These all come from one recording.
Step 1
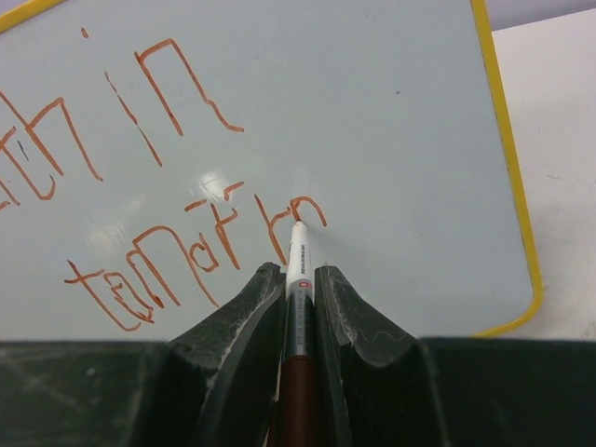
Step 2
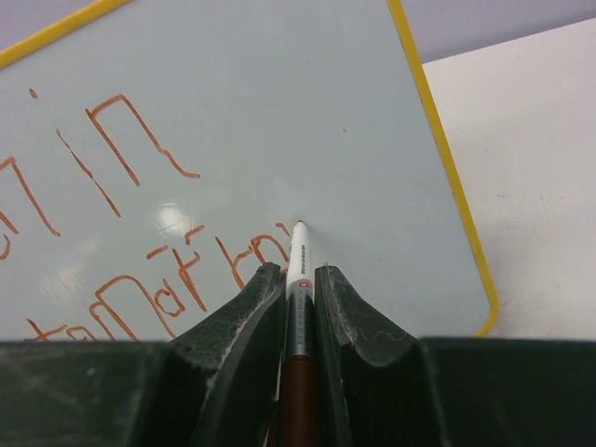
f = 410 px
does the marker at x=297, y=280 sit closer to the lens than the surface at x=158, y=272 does yes
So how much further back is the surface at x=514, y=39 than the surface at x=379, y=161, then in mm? 249
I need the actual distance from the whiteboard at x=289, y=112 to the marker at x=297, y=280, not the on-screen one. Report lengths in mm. 113
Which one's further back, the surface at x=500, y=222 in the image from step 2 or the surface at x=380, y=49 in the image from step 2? surface at x=500, y=222 in the image from step 2
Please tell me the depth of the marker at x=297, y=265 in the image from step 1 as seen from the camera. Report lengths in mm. 139
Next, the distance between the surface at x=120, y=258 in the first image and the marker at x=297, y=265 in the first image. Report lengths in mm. 153
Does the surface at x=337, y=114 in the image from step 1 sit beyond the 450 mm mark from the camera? no
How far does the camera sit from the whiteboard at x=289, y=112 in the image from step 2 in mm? 211
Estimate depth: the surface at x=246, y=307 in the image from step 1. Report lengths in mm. 98
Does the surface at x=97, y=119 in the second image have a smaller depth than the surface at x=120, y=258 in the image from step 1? yes
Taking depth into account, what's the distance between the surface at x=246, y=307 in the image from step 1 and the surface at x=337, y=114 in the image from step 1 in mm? 141
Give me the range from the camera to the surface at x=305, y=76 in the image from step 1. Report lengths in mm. 203
